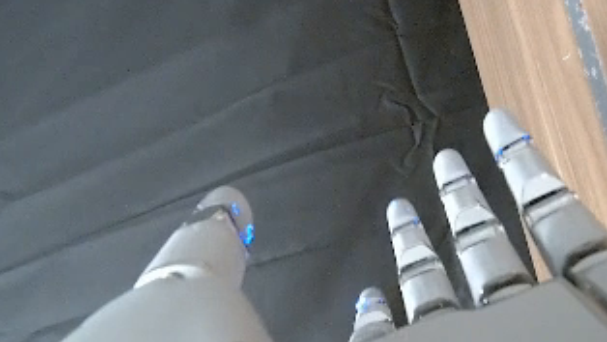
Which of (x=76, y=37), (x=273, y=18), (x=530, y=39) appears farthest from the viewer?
(x=76, y=37)

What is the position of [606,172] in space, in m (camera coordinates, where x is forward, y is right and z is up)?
(0.236, 0.184, -0.001)

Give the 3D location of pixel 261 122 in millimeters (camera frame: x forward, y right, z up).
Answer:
(565, -47, 54)

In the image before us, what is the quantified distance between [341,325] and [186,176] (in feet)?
0.86

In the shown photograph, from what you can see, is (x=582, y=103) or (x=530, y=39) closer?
(x=582, y=103)

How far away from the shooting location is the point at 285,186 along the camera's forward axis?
1.782 ft

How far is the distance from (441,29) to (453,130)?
12.0cm

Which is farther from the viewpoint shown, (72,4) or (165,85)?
(72,4)

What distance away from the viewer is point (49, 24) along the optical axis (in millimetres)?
689

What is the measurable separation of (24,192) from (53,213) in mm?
55

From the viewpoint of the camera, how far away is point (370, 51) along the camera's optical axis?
1.810 ft

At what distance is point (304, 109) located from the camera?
0.56 m

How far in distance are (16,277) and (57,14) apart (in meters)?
0.34

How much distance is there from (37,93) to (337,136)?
42.9 centimetres

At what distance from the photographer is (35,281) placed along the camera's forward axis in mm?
617

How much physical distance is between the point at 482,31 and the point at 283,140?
26.0cm

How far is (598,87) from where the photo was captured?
226mm

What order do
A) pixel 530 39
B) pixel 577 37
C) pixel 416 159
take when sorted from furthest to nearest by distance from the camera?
pixel 416 159
pixel 530 39
pixel 577 37

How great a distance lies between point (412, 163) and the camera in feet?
1.71

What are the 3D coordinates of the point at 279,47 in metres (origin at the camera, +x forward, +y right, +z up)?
(0.576, -0.025, 0.143)

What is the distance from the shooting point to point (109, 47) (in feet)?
2.13

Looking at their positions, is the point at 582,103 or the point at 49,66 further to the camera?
the point at 49,66

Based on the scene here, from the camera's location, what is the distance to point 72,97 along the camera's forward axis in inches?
25.70
